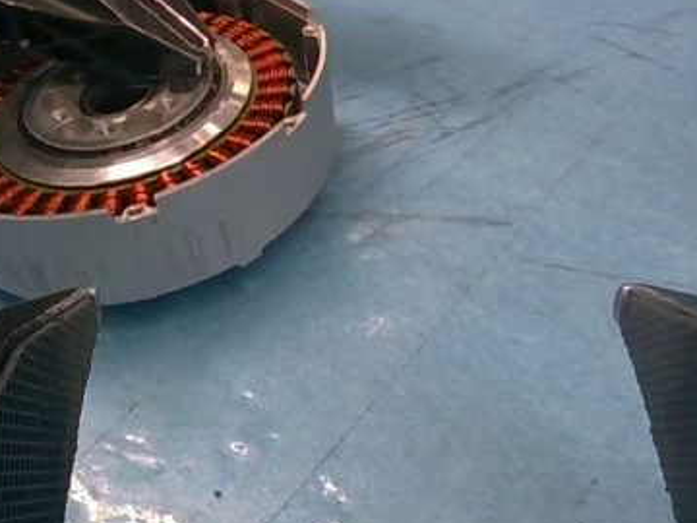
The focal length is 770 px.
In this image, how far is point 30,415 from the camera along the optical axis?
7.8cm

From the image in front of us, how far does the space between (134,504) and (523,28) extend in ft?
0.547

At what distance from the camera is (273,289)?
6.43 inches

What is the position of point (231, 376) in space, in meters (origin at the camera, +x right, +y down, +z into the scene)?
(-0.023, 0.023, 0.150)

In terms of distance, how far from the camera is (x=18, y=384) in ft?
0.247

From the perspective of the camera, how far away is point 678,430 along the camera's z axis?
0.306ft

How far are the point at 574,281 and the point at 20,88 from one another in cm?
12.9

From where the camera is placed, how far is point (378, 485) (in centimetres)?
13.4

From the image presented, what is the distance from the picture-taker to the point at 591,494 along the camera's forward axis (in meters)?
0.131

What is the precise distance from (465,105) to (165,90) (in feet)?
0.260

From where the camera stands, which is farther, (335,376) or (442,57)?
(442,57)

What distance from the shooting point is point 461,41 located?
22.0cm

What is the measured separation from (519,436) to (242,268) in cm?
6.7

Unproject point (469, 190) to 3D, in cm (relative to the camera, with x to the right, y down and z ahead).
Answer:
(2.8, -1.6, 17.9)

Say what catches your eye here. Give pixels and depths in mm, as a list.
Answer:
- hub (62, 124): 158 mm

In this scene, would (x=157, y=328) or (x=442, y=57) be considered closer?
(x=157, y=328)

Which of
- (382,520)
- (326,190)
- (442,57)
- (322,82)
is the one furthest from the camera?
(442,57)

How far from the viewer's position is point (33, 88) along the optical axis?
0.547ft
